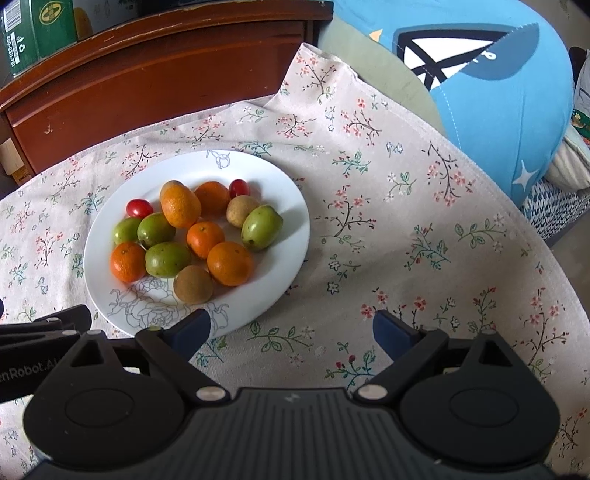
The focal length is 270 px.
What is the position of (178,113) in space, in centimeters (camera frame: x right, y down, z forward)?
(-15.3, -18.4, 31.8)

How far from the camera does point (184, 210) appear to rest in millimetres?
191

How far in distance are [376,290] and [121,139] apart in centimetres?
36.2

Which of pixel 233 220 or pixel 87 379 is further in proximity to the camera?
pixel 233 220

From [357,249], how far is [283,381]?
0.12 meters

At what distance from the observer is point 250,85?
0.33 metres

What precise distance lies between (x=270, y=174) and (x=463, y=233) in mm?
181

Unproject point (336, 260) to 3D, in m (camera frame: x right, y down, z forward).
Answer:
(0.035, 0.009, 0.213)

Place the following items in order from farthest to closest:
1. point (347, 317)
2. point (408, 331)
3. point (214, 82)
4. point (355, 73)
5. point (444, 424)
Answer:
1. point (214, 82)
2. point (355, 73)
3. point (347, 317)
4. point (408, 331)
5. point (444, 424)

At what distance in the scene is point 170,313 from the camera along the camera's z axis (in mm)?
176

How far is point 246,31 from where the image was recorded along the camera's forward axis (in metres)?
0.26

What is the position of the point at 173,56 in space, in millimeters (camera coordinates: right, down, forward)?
(-143, -232, 250)

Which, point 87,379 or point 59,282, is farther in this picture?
point 59,282

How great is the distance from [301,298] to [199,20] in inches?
12.26

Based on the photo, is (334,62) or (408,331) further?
(334,62)

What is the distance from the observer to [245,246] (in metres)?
0.21

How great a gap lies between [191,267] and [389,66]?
248 millimetres

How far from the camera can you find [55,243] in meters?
0.21

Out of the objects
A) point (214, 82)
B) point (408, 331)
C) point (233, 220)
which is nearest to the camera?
point (408, 331)

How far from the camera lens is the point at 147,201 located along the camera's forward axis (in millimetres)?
223

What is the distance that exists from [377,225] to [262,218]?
0.11m

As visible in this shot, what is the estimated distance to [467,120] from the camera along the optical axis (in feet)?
0.51

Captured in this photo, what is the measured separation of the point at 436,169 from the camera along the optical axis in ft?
0.66
